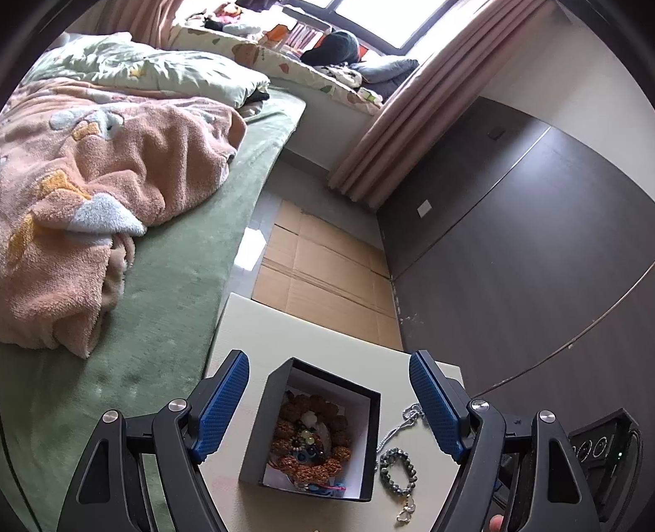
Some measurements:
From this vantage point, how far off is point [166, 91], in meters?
0.428 meters, roughly.
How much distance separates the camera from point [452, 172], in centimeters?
About 121.3 centimeters.
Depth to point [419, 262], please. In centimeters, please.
120.1 centimeters from the camera.
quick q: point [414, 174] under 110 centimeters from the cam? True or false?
False.
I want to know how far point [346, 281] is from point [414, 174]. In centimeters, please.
Roughly 94.8 centimeters.
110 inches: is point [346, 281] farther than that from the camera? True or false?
False.
